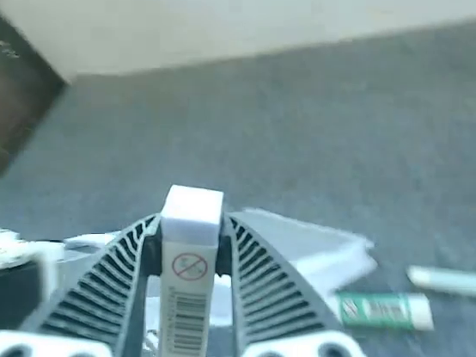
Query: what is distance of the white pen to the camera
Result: 10.9 inches
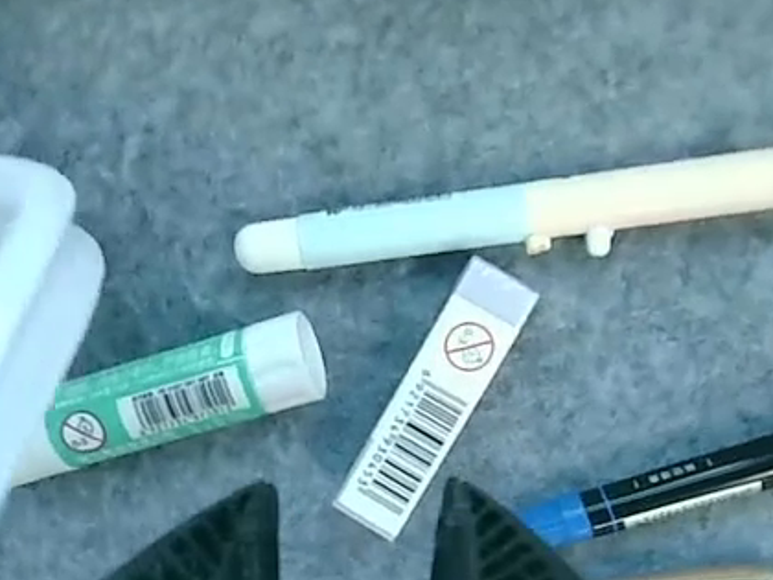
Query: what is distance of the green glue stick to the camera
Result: 6.9 inches
